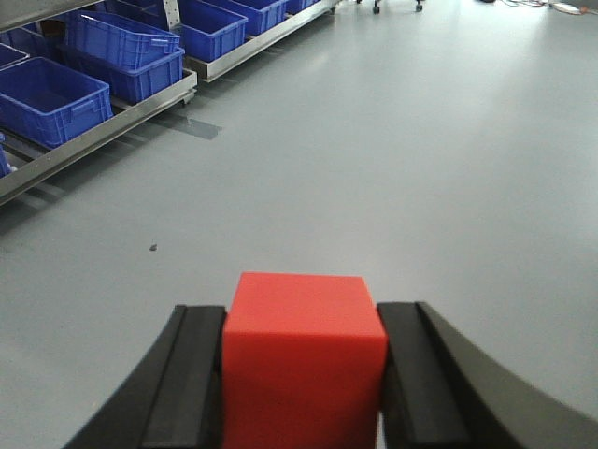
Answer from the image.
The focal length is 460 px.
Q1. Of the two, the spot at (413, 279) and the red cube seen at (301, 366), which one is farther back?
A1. spot at (413, 279)

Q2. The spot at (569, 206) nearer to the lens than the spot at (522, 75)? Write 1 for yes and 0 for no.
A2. 1

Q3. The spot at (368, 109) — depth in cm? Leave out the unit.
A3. 239

